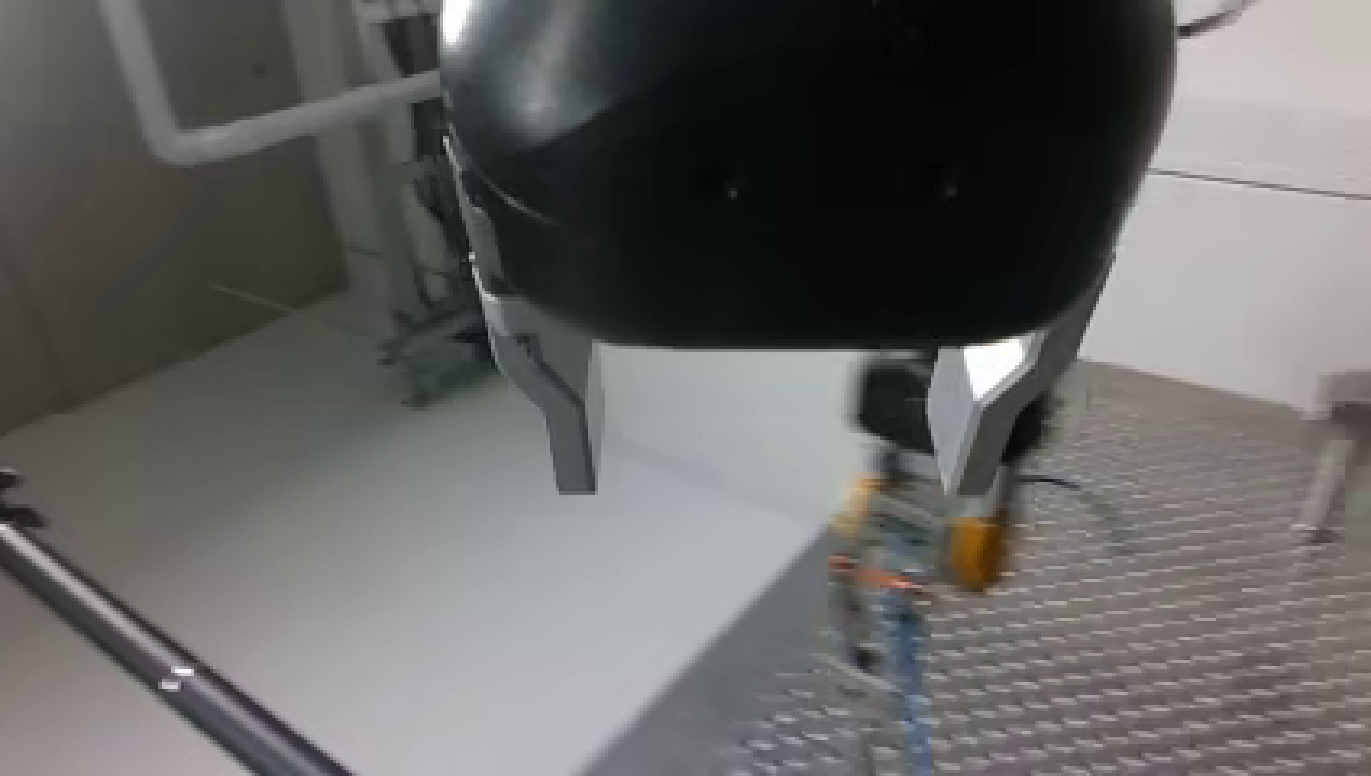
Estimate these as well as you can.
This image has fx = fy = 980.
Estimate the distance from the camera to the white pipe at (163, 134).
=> about 1.599 m
